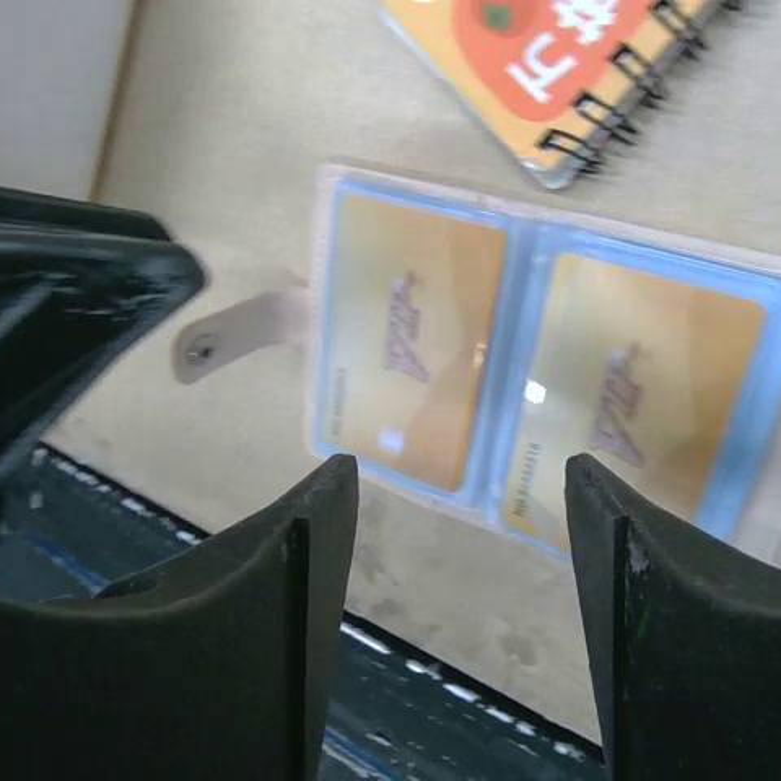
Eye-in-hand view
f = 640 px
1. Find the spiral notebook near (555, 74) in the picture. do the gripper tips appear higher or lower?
Lower.
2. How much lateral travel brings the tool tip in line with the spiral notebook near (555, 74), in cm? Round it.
Right 2 cm.
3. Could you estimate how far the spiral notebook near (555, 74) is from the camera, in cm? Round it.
Approximately 15 cm.
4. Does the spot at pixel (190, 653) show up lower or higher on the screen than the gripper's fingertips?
Lower.
